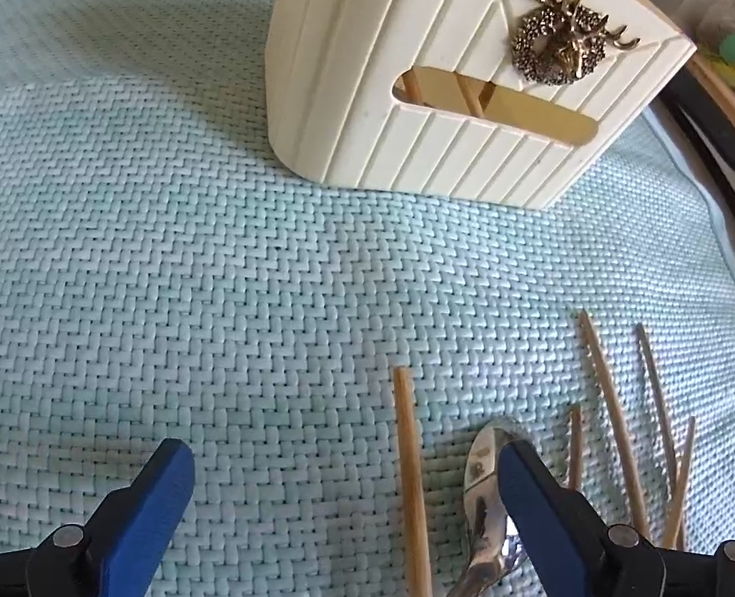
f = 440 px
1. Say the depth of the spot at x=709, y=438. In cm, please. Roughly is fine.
~20 cm.
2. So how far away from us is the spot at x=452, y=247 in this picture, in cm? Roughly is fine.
~19 cm.
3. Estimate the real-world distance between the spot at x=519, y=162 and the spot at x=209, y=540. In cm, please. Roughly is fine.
~19 cm.
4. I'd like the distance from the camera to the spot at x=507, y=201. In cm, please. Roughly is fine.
~21 cm.
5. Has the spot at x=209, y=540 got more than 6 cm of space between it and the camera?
Yes.
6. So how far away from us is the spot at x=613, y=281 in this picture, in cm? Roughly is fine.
~22 cm.
